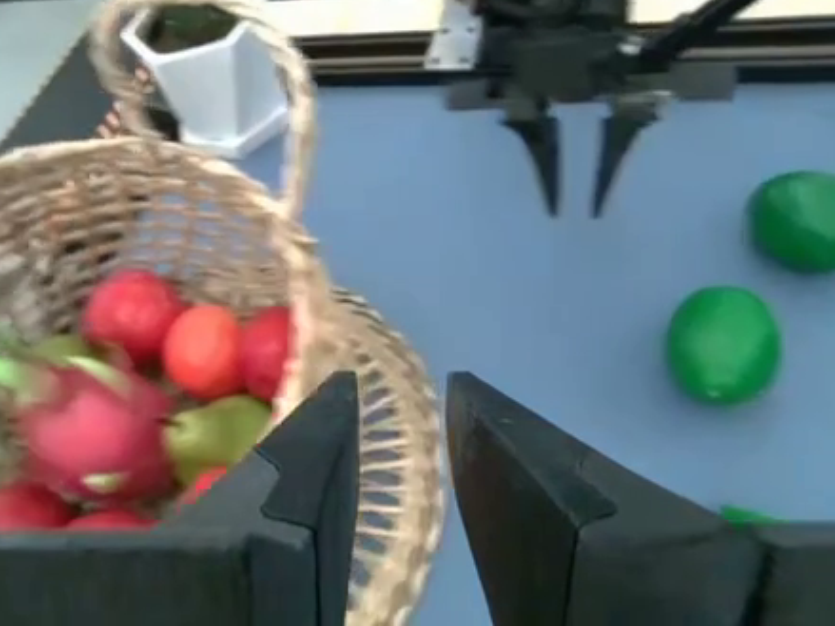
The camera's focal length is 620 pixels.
Operator: Would you say the green pear at (219,434) is less than 60 centimetres from the gripper's fingertips?
Robot: Yes
